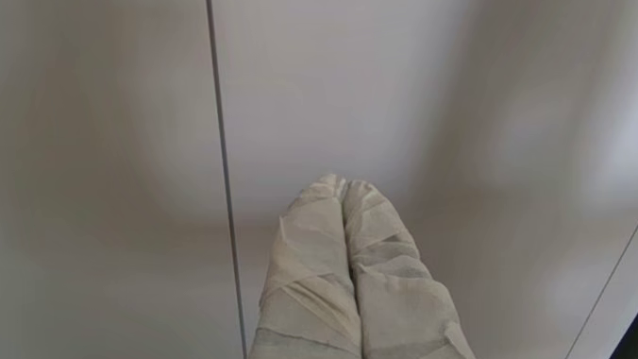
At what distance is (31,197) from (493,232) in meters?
0.494

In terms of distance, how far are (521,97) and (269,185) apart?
0.252 meters

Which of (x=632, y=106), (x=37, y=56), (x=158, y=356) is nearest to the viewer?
(x=37, y=56)

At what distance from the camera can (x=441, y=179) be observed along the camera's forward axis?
2.125 feet

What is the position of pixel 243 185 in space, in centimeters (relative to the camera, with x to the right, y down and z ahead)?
(-7.9, 0.6, 62.4)

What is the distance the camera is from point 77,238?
2.116 ft

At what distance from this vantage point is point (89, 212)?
0.623 m

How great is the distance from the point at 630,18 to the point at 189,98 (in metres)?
0.380

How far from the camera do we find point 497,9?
528mm

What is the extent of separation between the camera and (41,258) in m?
0.658

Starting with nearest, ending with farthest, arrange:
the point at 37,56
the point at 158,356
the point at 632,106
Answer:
the point at 37,56 → the point at 632,106 → the point at 158,356

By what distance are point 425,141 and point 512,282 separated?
0.267 meters

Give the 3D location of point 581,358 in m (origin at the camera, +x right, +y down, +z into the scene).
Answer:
(0.381, 0.261, 0.909)

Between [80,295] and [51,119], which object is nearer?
[51,119]

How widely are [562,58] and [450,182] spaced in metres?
0.159

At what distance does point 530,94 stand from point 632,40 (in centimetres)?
9.1

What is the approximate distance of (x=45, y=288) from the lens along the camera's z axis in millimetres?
692

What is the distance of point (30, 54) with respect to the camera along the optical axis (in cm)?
50.4

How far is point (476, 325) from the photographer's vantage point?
828mm

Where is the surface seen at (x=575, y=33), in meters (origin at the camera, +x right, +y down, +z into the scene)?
(0.214, -0.122, 0.550)

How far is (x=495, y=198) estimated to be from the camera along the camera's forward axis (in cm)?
67.2

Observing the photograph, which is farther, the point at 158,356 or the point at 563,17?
the point at 158,356

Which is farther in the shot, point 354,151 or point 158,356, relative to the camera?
point 158,356
